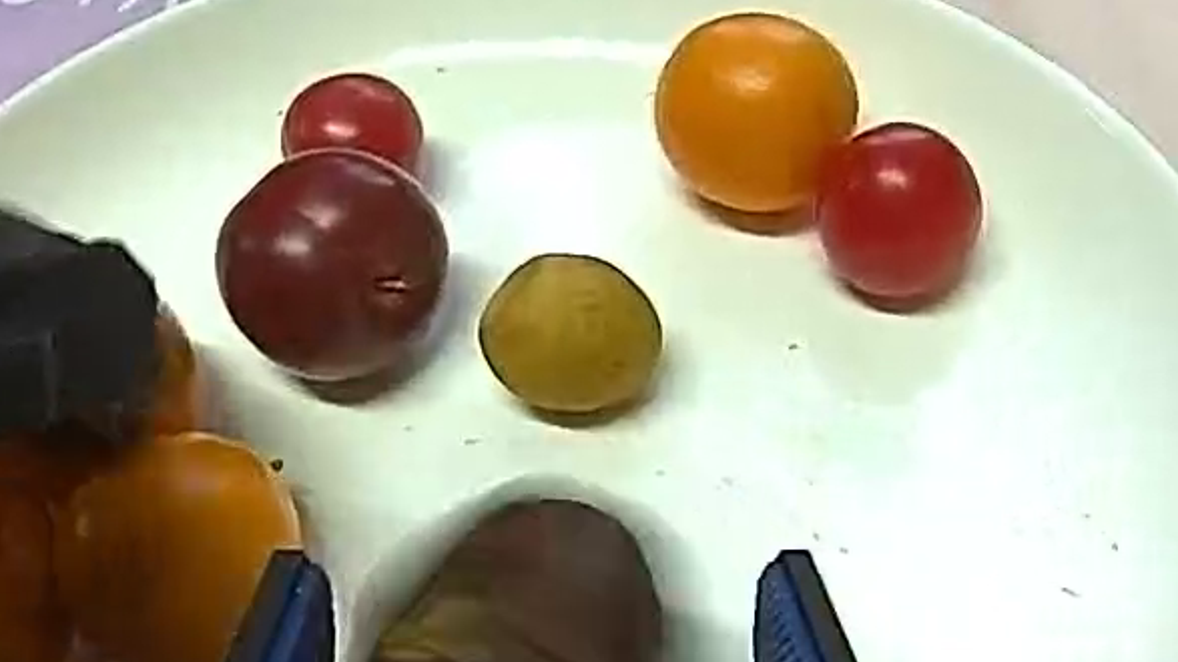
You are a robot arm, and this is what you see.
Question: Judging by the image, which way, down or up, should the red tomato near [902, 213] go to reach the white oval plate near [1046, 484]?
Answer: down

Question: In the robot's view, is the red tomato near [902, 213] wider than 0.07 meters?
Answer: no

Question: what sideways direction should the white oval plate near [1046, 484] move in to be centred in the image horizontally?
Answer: left

